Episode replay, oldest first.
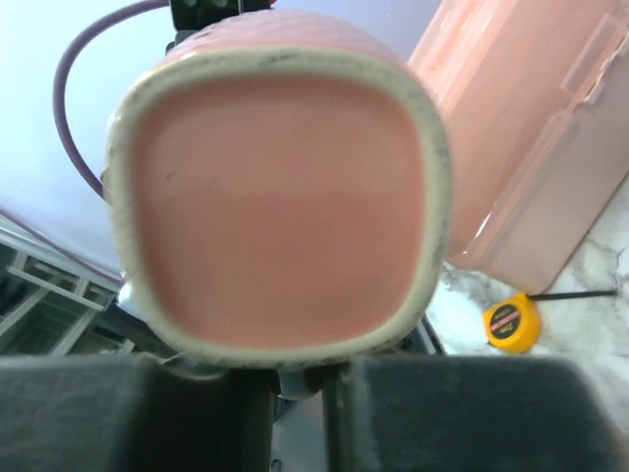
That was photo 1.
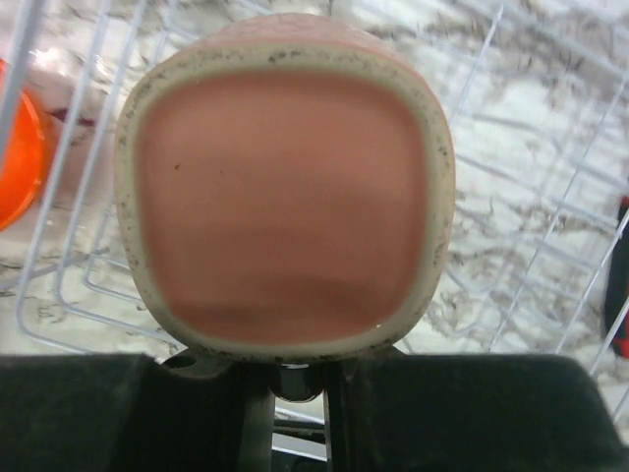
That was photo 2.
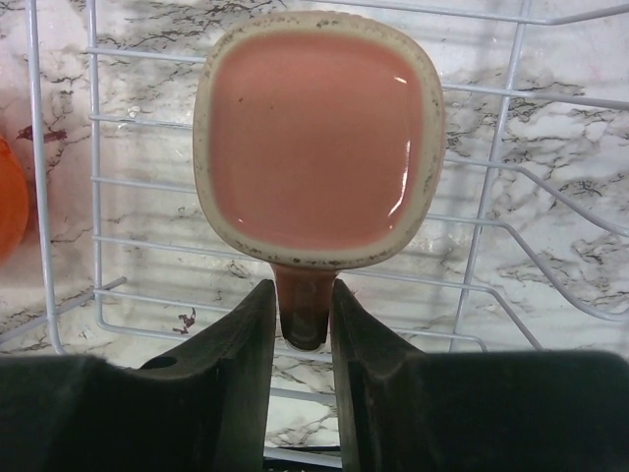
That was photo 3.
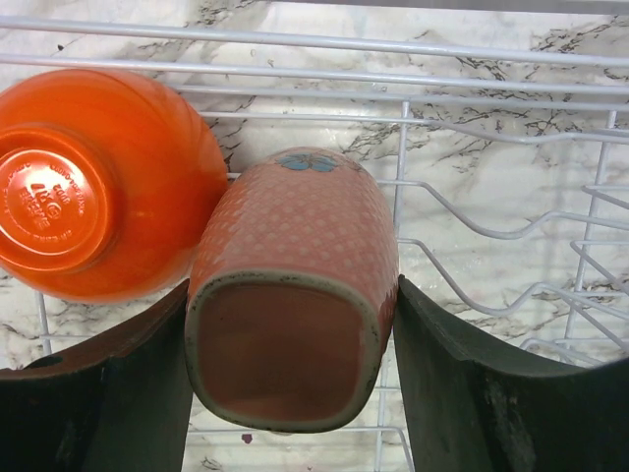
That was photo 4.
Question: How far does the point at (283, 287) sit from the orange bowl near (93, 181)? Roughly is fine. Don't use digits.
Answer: eighty-three millimetres

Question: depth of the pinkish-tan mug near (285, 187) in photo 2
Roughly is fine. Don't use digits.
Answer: sixty-four millimetres

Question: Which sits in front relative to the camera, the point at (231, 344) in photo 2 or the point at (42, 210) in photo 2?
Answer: the point at (231, 344) in photo 2

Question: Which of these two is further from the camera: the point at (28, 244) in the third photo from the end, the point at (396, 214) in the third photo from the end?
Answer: the point at (28, 244) in the third photo from the end

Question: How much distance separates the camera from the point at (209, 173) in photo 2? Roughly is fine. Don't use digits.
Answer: sixty-three millimetres

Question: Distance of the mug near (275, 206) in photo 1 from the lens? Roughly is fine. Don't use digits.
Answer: sixty millimetres

